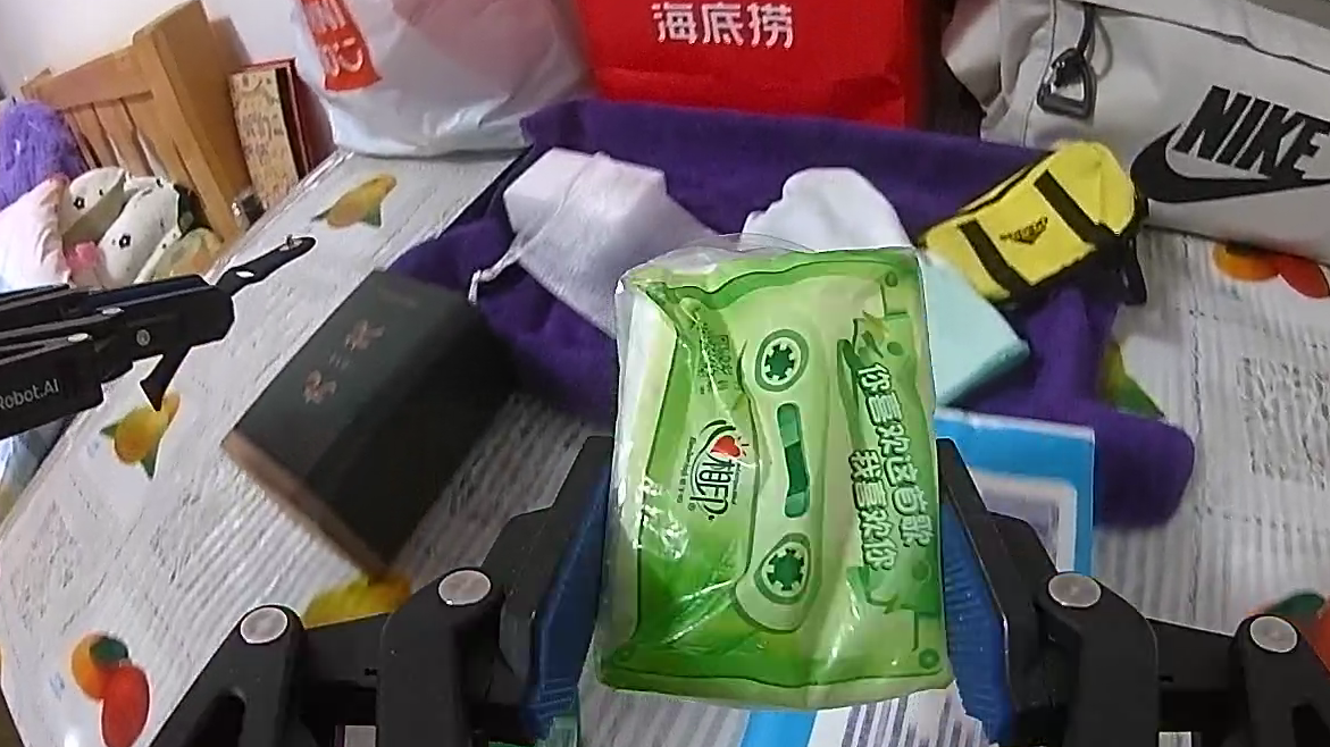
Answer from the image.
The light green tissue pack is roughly 0.048 metres across.
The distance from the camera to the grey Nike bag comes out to 0.294 metres.
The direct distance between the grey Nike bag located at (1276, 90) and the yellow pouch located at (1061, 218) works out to 0.151 metres.
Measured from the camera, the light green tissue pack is 0.094 metres away.
